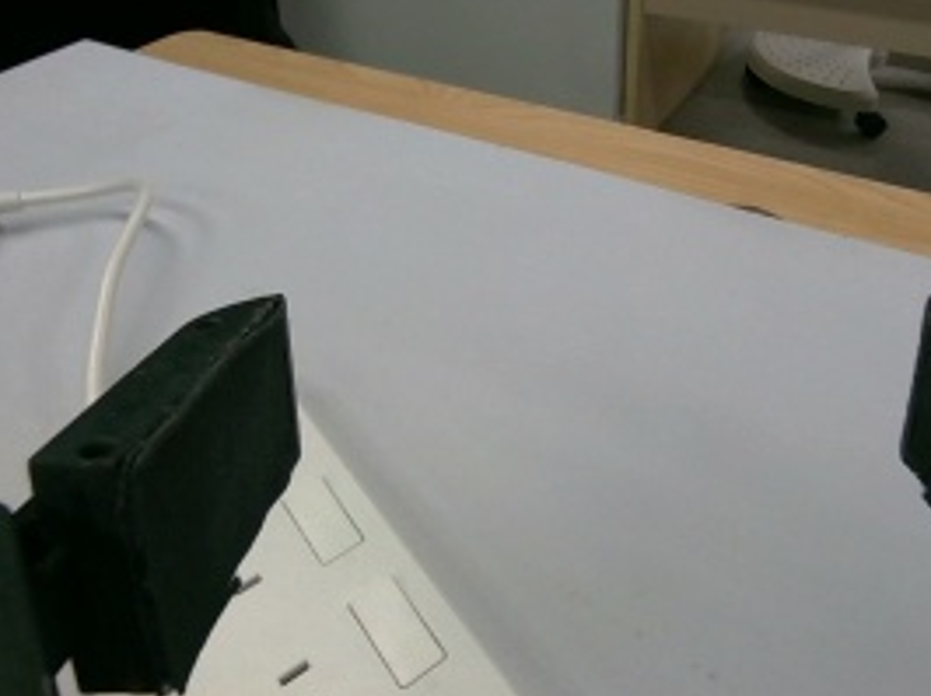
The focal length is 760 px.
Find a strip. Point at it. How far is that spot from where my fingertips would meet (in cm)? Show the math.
Where the fingertips would meet: at (590, 327), depth ≈ 11.2 cm
Strip: at (369, 613), depth ≈ 20.5 cm
Forward = object depth - fingertip depth = 20.5 - 11.2 = 9.3 cm
Right of the fingertips ≈ -5.2 cm
Down from the fingertips ≈ 8.3 cm
Straight-line distance = √(forward² + right² + down²) = √(9.3² + (-5.2)² + 8.3²) = 13.5 cm
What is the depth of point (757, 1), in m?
1.33
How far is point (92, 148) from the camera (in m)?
0.47
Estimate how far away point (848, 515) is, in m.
0.25
